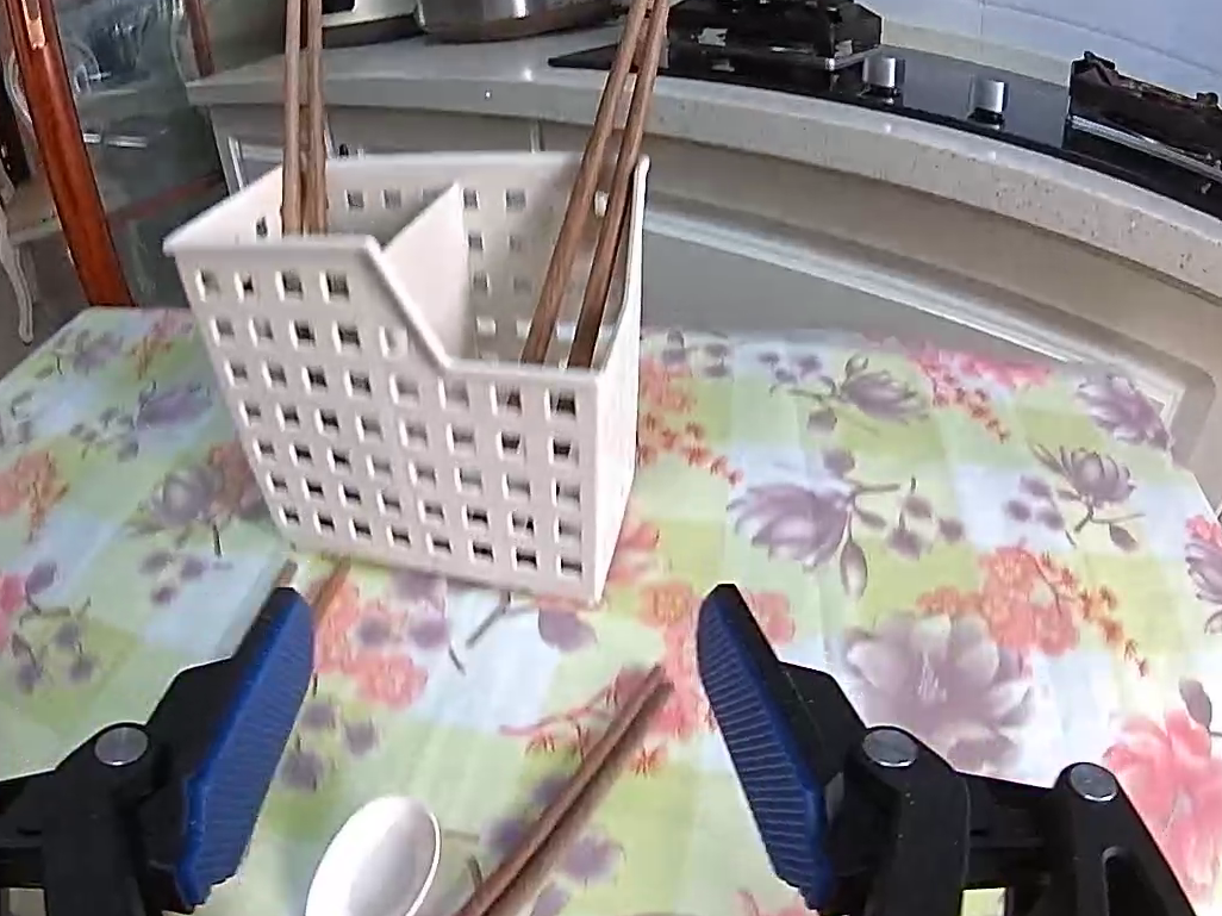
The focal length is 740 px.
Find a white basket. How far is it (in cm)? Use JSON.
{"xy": [396, 427], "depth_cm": 24.2}
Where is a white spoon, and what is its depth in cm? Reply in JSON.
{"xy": [376, 867], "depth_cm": 18.1}
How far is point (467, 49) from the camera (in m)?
0.907
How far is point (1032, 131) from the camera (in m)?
0.467
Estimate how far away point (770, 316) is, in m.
0.647
